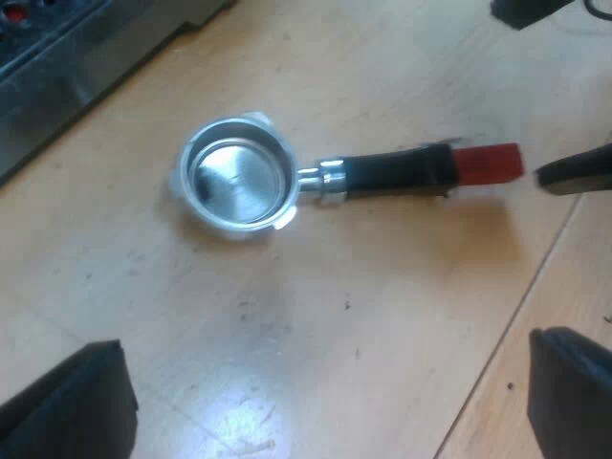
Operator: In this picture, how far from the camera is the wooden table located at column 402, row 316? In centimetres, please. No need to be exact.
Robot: About 32 cm
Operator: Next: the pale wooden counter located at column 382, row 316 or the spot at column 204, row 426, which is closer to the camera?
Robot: The spot at column 204, row 426
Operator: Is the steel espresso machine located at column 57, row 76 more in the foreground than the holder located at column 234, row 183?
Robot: Yes
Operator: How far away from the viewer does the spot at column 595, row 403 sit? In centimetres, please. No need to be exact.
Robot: About 10 cm
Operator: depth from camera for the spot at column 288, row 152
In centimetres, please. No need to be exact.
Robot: About 30 cm
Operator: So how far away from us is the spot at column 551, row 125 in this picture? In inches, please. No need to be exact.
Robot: About 16 in
